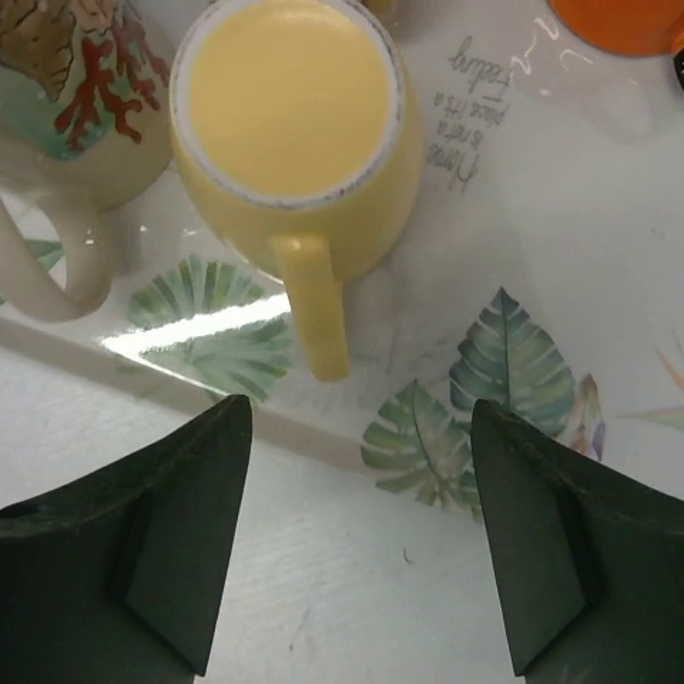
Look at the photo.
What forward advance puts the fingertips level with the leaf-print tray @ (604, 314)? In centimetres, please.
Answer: 8.6 centimetres ahead.
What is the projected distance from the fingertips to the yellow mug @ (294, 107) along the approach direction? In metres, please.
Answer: I'd say 0.045 metres.
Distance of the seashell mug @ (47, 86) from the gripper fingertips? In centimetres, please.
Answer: I'd put it at 12.3 centimetres.
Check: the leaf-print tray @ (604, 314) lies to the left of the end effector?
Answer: nope
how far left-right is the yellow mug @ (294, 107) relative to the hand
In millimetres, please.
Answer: About 15 millimetres to the left, I think.
